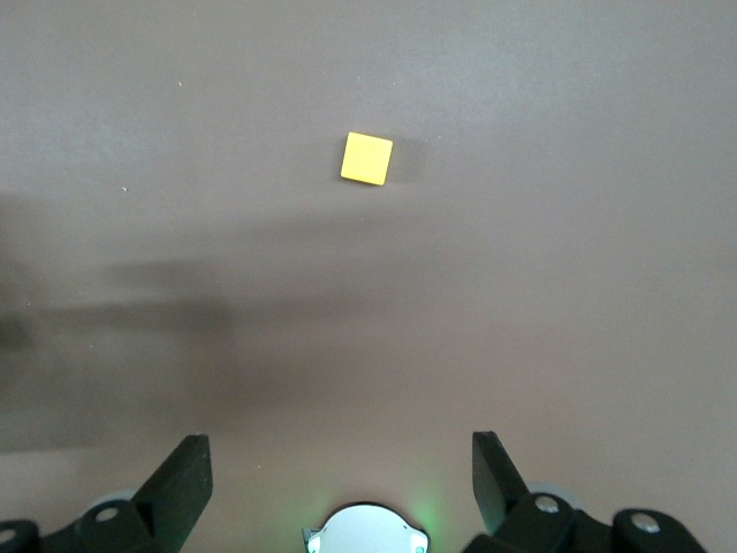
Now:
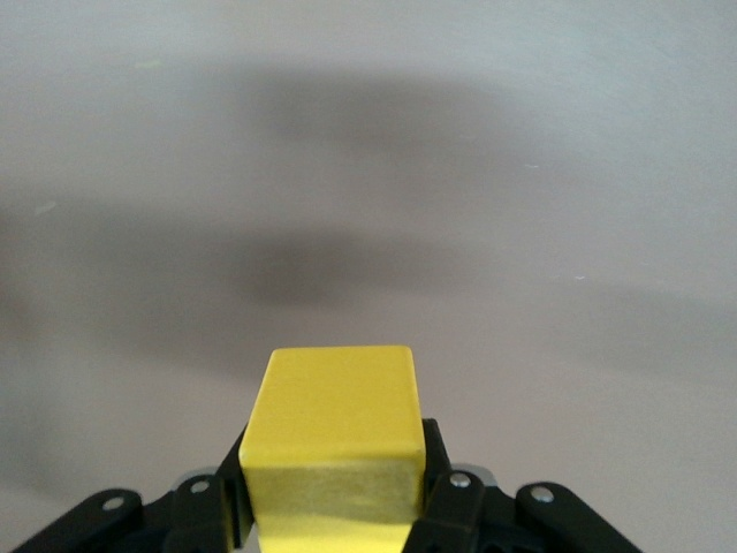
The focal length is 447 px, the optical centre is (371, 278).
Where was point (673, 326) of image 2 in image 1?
[496, 150]
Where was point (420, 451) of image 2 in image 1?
moved
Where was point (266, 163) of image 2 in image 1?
[252, 124]
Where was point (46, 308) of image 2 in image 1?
[125, 267]
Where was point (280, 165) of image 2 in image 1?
[260, 123]
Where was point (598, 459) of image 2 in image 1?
[492, 250]
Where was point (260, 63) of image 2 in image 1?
[238, 69]
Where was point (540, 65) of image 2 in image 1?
[380, 32]
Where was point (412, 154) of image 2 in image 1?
[330, 96]
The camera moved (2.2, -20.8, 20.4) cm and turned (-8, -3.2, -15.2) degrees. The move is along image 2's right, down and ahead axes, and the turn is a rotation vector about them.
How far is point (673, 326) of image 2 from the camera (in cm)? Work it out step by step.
Match in image 1: (496, 150)
Lens distortion: small
Without the rotation = (496, 150) rotated by (8, 3.2, 15.2) degrees = (570, 121)
Disparity in y = 121 - 326 = -205 px
Pixels from centre = 121 - 278 = -157 px
Depth = (focal length * move down - pixels from centre * move ahead) / disparity = (447 * (-20.8) - (-157) * 20.4) / (-205) = (-9297.6 - (-3202.8)) / (-205) = -6094.8 / (-205) = 29.7 cm
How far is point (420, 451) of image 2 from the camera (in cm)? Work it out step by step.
Match in image 1: it moved, so can't triangulate
Depth ~ 12.2 cm
